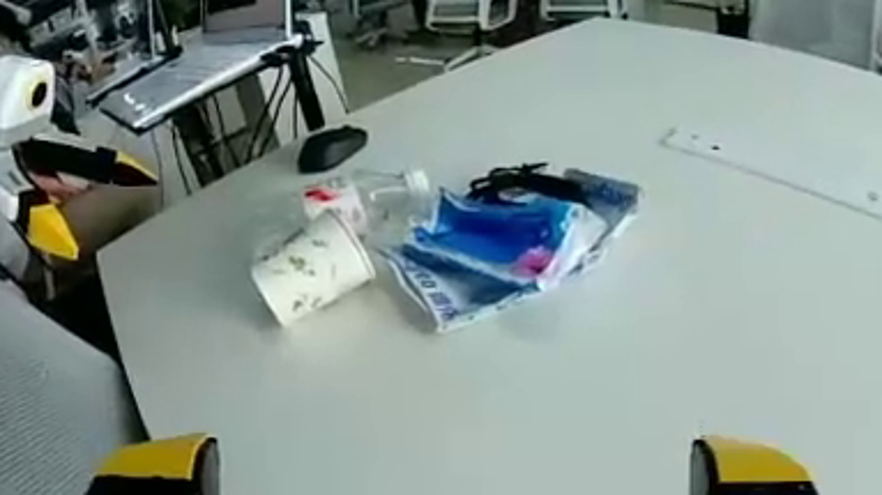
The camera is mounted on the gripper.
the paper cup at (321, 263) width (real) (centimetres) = 6
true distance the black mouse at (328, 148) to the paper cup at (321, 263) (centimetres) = 28
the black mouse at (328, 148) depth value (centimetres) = 58
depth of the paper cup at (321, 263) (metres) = 0.34
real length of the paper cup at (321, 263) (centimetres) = 8
